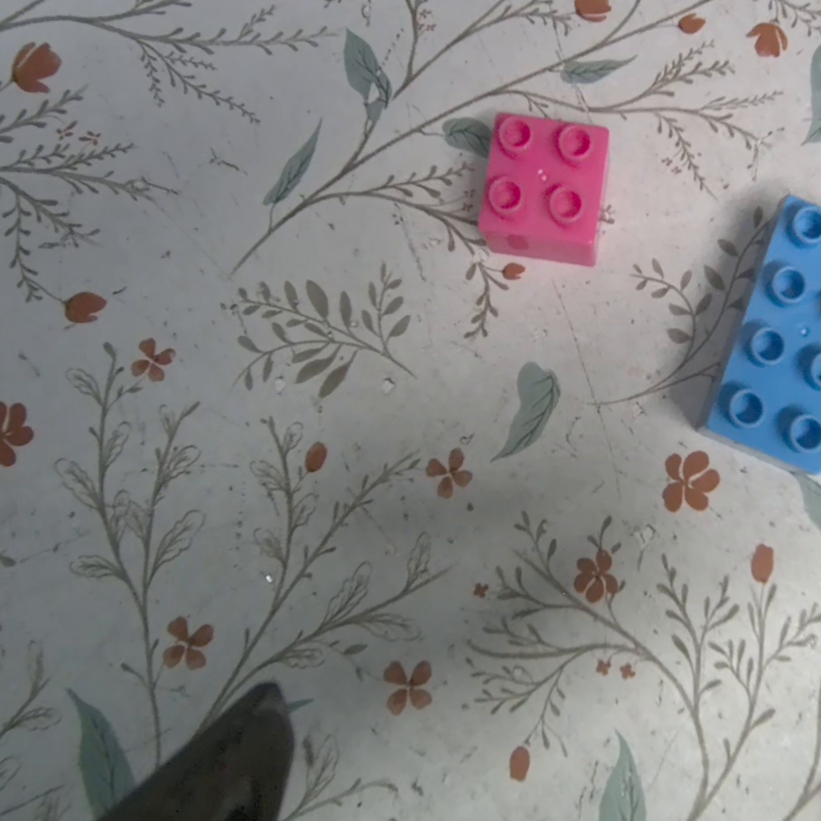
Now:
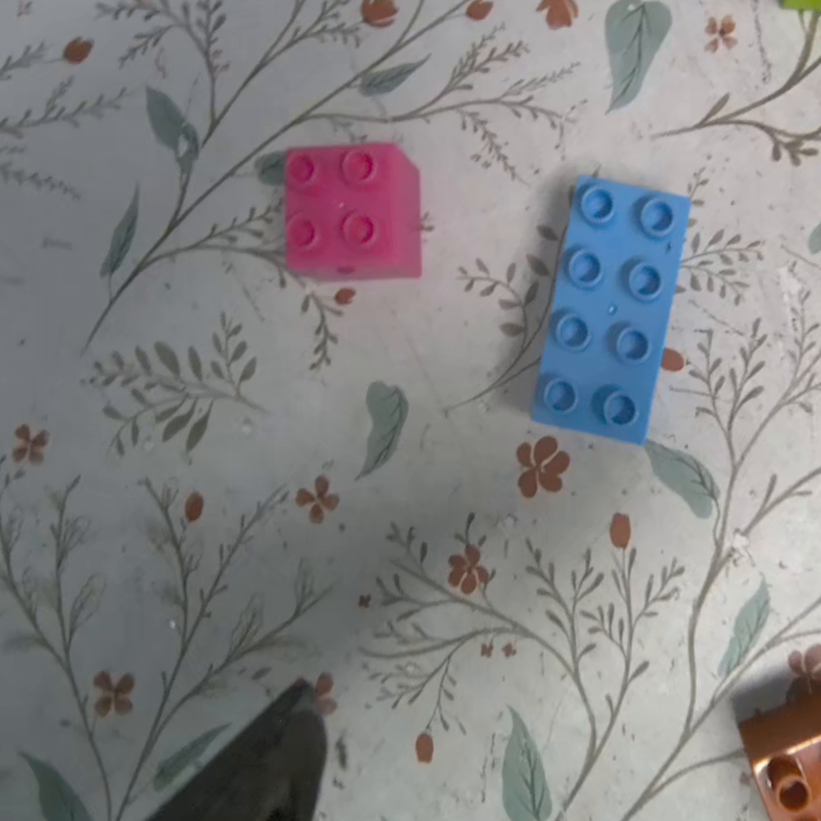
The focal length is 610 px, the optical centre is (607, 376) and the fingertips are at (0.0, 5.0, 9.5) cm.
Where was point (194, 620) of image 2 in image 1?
[292, 578]
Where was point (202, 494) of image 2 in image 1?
[327, 445]
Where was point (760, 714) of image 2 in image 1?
out of view
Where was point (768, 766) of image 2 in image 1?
out of view
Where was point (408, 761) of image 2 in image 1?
[499, 776]
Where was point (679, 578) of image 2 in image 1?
[818, 625]
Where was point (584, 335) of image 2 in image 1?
[779, 351]
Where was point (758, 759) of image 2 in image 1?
out of view
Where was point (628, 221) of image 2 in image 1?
out of view
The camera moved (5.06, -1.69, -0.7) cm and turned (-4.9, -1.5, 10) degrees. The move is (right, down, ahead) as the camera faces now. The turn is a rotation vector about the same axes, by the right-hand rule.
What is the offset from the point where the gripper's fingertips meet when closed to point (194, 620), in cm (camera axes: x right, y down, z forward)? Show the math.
Same point in image 1: (292, 578)
Lens distortion: small
With the camera's turn undone = (292, 578) rotated by (4.9, 1.5, -10) degrees = (354, 567)
Disparity in x = 354 - 194 = 160 px
Pixels from centre = 354 - 607 = -253 px
Depth = (focal length * move right - pixels from centre * move ahead) / disparity = (610 * 5.06 - (-253) * (-0.7)) / 160 = (3086.6 - 177.1) / 160 = 2909.5 / 160 = 18.2 cm
Right of the camera ~ -12.4 cm
Down from the camera ~ 6.8 cm
From the fingertips = (right, down, depth) - fingertips = (-12.4, 6.8, 18.2) - (0.0, 5.0, 9.5) = (-12.4, 1.8, 8.7) cm
Between the fingers? no
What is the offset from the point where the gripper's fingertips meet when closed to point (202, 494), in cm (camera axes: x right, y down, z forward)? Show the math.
Same point in image 1: (327, 445)
Lens distortion: small
With the camera's turn undone = (327, 445) rotated by (4.9, 1.5, -10) degrees = (360, 437)
Disparity in x = 360 - 202 = 158 px
Pixels from centre = 360 - 607 = -247 px
Depth = (focal length * move right - pixels from centre * move ahead) / disparity = (610 * 5.06 - (-247) * (-0.7)) / 158 = (3086.6 - 172.9) / 158 = 2913.7 / 158 = 18.4 cm
Right of the camera ~ -12.2 cm
Down from the camera ~ 3.4 cm
From the fingertips = (right, down, depth) - fingertips = (-12.2, 3.4, 18.4) - (0.0, 5.0, 9.5) = (-12.2, -1.6, 8.9) cm
Between the fingers? no
